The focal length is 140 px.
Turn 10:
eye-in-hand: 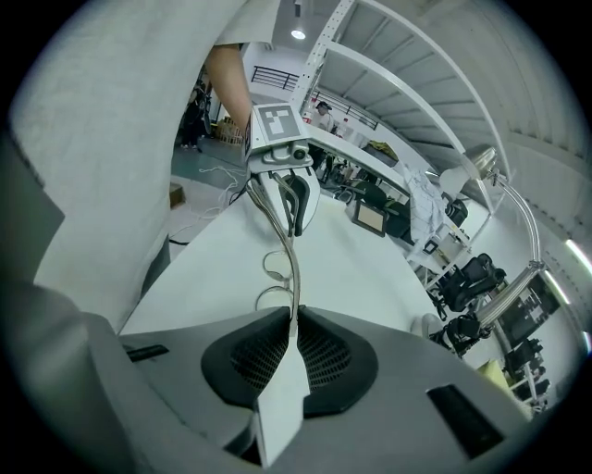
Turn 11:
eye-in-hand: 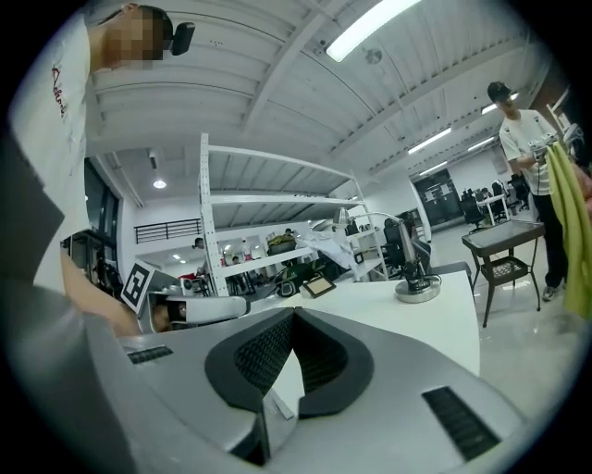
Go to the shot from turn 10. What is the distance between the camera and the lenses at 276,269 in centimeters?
Approx. 21.8 cm.
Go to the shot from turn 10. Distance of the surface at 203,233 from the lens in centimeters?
Approx. 21.5 cm.
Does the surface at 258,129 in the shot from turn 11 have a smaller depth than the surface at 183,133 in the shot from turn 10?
Yep.
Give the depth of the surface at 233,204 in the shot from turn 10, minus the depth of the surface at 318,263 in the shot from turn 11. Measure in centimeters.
-105.1 cm.
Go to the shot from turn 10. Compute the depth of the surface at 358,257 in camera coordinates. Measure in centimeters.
Approx. 33.2 cm.
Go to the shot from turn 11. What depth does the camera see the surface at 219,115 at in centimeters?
Approx. 137.3 cm.
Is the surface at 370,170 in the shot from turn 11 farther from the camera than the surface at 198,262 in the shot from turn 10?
Yep.
